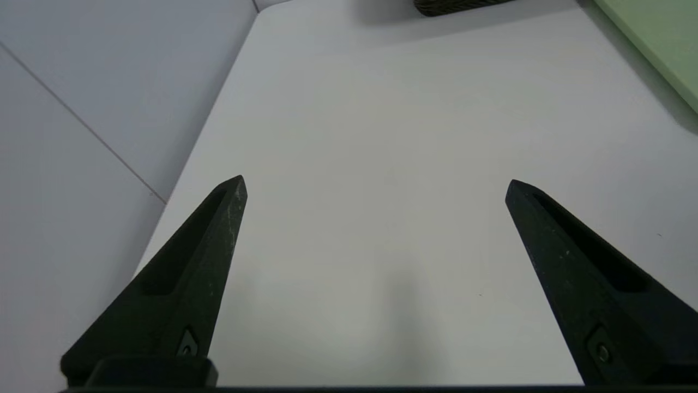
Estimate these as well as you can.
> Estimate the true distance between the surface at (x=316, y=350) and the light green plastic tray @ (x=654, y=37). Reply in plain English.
The direct distance between the surface at (x=316, y=350) and the light green plastic tray @ (x=654, y=37) works out to 38.0 cm.
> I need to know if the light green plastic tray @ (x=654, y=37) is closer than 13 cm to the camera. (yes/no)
No.
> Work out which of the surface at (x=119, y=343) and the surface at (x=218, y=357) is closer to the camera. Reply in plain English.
The surface at (x=119, y=343) and the surface at (x=218, y=357) differ in depth, and the closer of them is the surface at (x=119, y=343).
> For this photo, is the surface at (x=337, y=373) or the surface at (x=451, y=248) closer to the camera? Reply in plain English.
Between the surface at (x=451, y=248) and the surface at (x=337, y=373), the nearer to the camera turns out to be the surface at (x=337, y=373).
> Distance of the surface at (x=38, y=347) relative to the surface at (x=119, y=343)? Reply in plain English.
The vector from the surface at (x=119, y=343) to the surface at (x=38, y=347) has a length of 23.9 cm.
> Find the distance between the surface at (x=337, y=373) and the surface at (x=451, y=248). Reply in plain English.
The Euclidean distance from the surface at (x=337, y=373) to the surface at (x=451, y=248) measures 10.4 cm.
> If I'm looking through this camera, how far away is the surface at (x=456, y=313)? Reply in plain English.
The distance between the lens and the surface at (x=456, y=313) is 20.4 cm.
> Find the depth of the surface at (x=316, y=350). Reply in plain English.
Seen from the camera, the surface at (x=316, y=350) lies at a depth of 21.0 cm.
